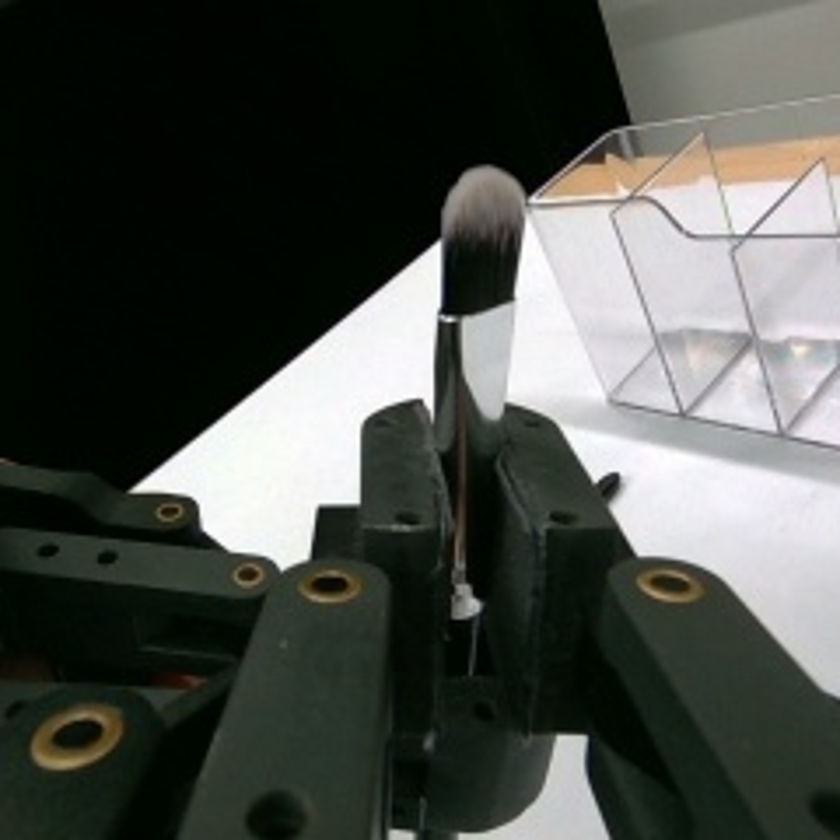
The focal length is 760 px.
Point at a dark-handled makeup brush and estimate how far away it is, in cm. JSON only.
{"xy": [477, 218], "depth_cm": 8.0}
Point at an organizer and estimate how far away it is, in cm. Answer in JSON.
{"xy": [729, 257], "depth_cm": 23.7}
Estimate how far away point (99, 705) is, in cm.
5.9
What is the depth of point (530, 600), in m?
0.078
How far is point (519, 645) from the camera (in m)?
0.081
